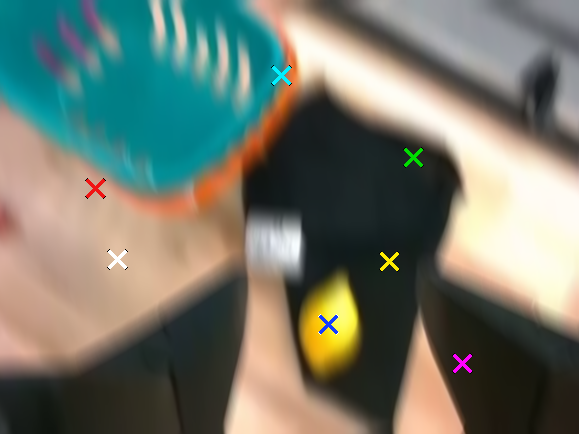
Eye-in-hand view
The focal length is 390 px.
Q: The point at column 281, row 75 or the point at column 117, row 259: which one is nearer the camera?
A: The point at column 281, row 75
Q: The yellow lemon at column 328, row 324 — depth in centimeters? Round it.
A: 30 centimetres
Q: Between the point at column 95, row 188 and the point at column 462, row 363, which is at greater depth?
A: The point at column 95, row 188
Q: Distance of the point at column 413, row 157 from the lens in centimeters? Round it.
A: 33 centimetres
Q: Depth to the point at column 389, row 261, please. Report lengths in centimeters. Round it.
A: 32 centimetres
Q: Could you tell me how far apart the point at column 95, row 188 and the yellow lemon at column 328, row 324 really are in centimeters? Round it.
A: 24 centimetres
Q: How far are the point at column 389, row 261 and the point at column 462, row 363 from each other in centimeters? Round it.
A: 24 centimetres
